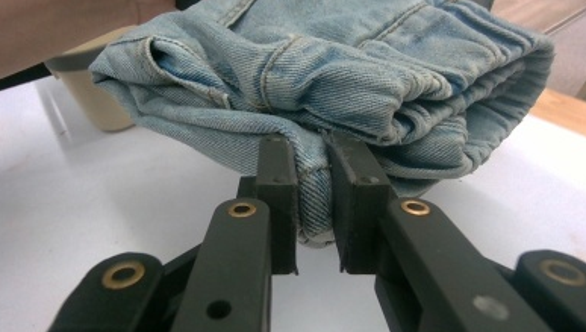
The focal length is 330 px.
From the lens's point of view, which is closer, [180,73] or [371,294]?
[180,73]

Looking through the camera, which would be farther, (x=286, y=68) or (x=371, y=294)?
(x=371, y=294)

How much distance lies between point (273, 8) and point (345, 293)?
167mm

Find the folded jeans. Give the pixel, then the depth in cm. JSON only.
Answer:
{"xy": [344, 68], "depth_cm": 9.9}

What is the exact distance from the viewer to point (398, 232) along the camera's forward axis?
0.07 m

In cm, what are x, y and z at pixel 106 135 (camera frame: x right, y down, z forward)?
(-19.4, -3.2, 33.8)

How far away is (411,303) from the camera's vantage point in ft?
0.23

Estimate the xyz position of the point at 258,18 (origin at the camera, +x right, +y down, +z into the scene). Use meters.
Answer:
(-0.016, -0.066, 0.147)

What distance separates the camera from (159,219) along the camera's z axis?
0.842 feet

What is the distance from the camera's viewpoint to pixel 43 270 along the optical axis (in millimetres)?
228

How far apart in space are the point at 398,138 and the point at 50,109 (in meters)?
0.42

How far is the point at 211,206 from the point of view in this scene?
26.2 centimetres

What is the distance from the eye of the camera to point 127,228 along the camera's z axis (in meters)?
0.25

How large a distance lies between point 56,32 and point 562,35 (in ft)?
8.57

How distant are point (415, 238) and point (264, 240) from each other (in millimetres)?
30

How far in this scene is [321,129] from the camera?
0.11 m

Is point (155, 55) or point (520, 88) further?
point (520, 88)

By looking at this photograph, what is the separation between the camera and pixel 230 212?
0.07m
